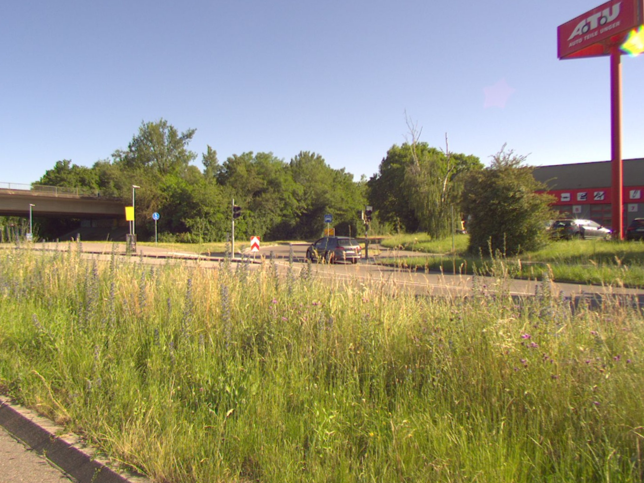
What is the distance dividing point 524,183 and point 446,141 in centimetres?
1297

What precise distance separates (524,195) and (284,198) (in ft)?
154

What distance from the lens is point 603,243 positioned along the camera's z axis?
2731cm

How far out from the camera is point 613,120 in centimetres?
3025

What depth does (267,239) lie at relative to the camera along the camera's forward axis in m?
69.8

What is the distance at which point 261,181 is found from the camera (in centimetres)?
7066

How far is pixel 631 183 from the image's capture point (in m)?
48.0

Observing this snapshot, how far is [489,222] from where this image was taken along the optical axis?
2913 centimetres

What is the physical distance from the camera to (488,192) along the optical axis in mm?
28566

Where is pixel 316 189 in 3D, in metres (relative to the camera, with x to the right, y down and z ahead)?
(-1.06, -8.43, 78.61)

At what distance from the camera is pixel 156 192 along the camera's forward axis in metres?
61.1

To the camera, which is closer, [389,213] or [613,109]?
[613,109]

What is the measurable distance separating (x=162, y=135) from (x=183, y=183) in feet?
25.1

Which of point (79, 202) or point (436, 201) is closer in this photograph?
point (436, 201)

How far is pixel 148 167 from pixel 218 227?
1446cm

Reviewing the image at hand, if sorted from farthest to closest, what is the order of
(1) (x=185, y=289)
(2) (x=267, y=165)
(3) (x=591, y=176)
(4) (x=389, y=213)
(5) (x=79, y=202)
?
1. (2) (x=267, y=165)
2. (4) (x=389, y=213)
3. (5) (x=79, y=202)
4. (3) (x=591, y=176)
5. (1) (x=185, y=289)

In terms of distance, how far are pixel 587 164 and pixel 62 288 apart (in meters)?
53.2

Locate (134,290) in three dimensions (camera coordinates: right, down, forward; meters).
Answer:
(-2.41, 0.61, 5.76)

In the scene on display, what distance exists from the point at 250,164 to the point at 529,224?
5521 centimetres

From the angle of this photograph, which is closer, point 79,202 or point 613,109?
point 613,109

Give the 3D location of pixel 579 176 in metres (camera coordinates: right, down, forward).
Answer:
(25.69, -6.39, 50.41)

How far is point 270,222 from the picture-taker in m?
70.3

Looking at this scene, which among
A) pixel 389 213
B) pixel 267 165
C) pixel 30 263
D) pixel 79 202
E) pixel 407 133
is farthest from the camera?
pixel 267 165
